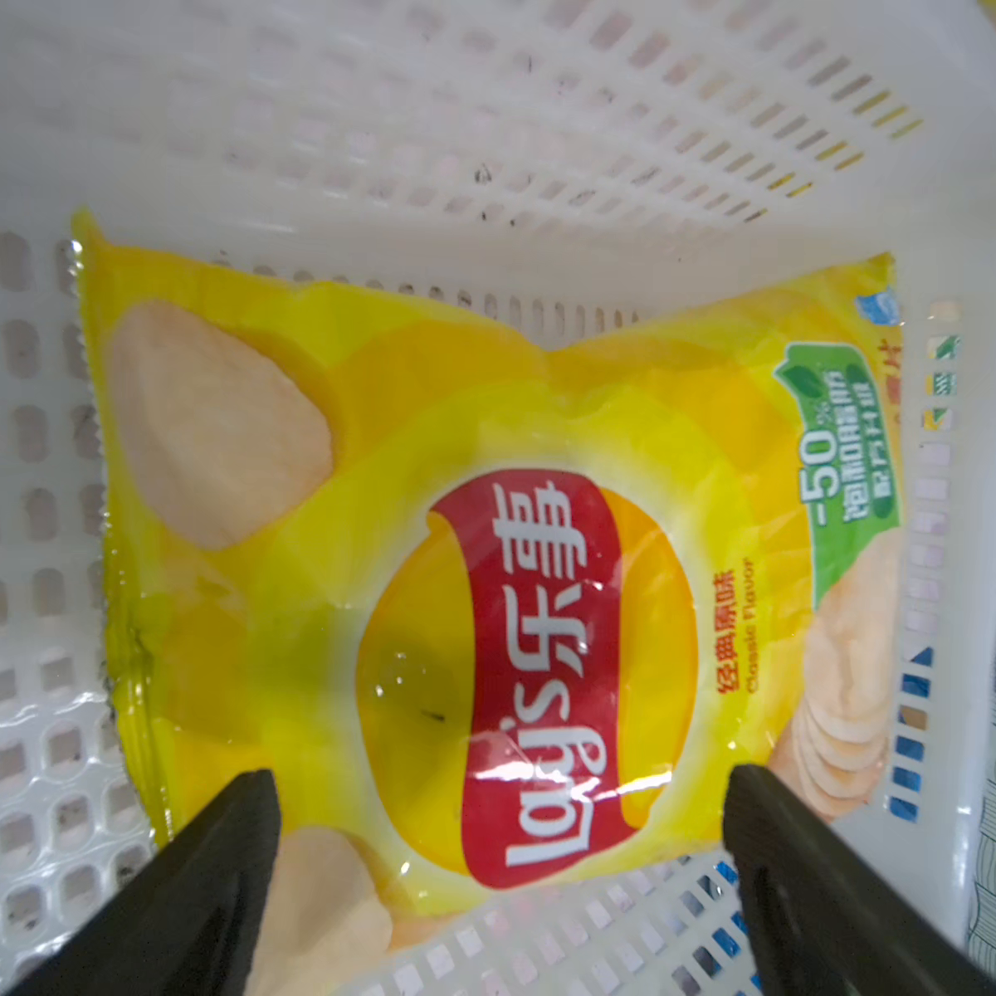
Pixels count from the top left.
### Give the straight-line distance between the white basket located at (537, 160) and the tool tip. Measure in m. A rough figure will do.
0.13 metres

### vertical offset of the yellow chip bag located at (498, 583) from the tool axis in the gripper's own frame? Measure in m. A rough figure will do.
0.03 metres up

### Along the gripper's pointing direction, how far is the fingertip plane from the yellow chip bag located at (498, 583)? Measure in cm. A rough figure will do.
2 centimetres

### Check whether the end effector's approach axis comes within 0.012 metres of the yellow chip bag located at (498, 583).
no

